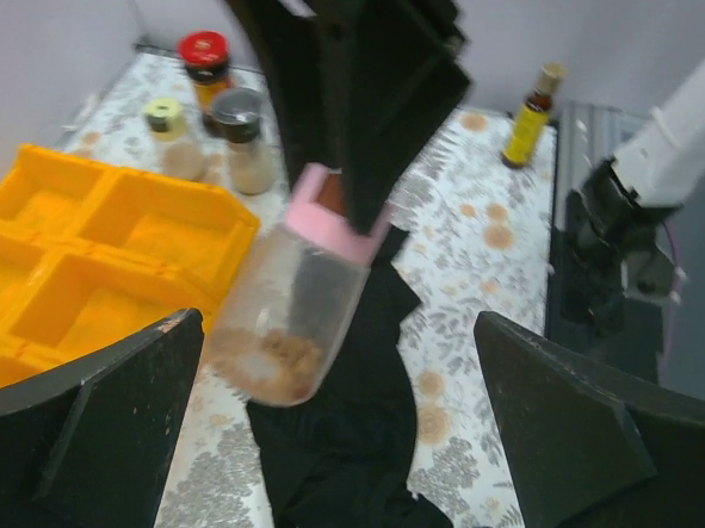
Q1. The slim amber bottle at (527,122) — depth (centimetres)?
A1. Approximately 61.0 cm

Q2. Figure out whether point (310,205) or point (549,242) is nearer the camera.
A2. Point (310,205)

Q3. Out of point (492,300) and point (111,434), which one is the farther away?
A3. Point (492,300)

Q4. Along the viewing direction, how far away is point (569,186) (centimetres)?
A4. Approximately 66.0 cm

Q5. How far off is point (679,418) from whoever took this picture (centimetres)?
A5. Approximately 6.6 cm

